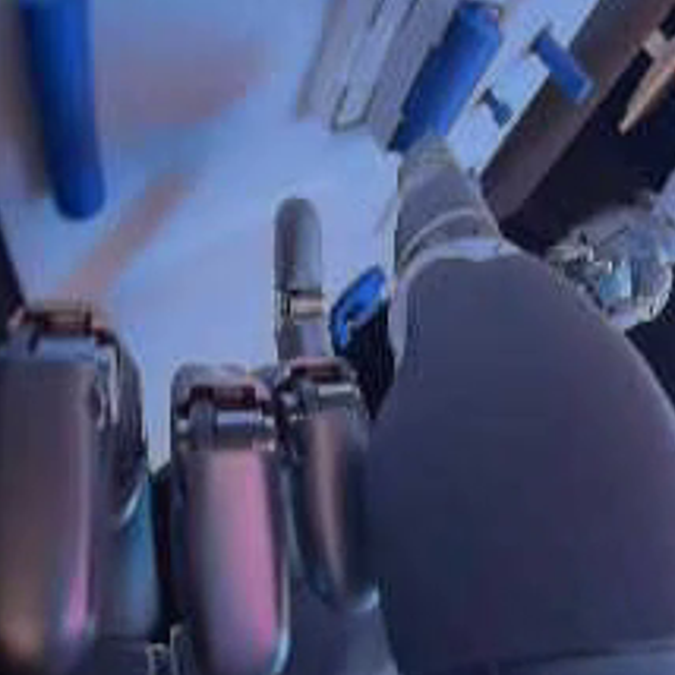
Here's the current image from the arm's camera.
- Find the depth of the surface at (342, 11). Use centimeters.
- 12.6 centimeters.
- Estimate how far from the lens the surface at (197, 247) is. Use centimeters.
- 16.9 centimeters.
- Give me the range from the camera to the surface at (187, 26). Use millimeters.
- 97 millimeters.
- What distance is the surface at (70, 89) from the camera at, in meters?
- 0.071 meters.
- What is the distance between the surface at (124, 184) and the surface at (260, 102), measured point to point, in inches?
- 2.0 inches.
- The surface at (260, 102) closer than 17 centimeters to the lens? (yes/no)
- Yes.
